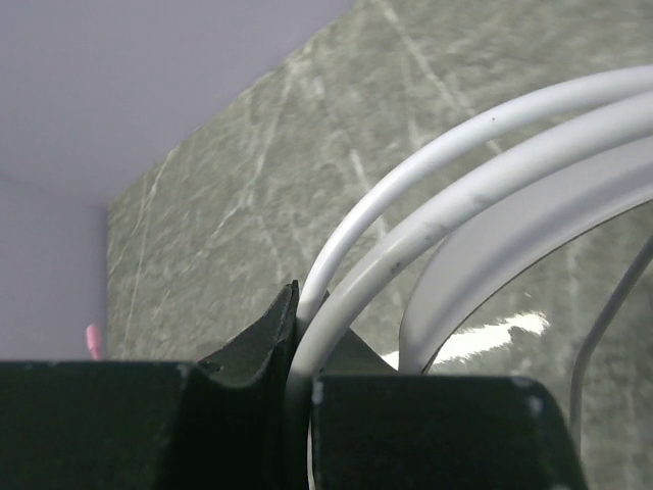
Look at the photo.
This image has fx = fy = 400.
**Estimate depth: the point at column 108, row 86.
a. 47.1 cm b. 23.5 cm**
a. 47.1 cm

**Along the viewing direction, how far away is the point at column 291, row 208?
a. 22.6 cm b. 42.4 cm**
b. 42.4 cm

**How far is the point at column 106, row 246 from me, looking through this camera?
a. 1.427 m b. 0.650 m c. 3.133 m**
b. 0.650 m

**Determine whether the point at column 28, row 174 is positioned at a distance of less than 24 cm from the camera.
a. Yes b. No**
b. No

